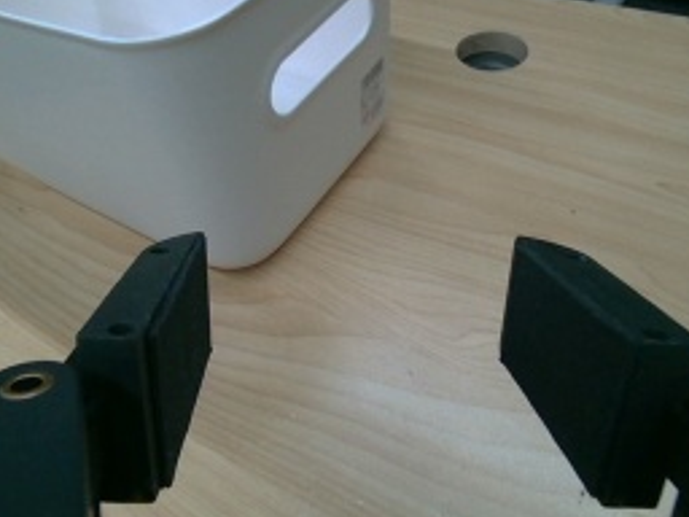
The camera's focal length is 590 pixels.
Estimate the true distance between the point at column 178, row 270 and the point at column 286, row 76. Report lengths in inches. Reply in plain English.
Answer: The distance from the point at column 178, row 270 to the point at column 286, row 76 is 13.6 inches.
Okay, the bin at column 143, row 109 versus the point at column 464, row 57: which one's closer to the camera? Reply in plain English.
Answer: Of the bin at column 143, row 109 and the point at column 464, row 57, the lower depth value goes to the bin at column 143, row 109.
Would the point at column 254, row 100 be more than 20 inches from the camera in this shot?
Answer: no
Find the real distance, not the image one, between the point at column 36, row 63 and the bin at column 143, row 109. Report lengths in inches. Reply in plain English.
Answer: Straight-line distance, the point at column 36, row 63 to the bin at column 143, row 109: 2.3 inches.
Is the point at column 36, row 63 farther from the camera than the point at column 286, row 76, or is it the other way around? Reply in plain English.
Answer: Between the point at column 36, row 63 and the point at column 286, row 76, the object deeper in the scene is the point at column 286, row 76.
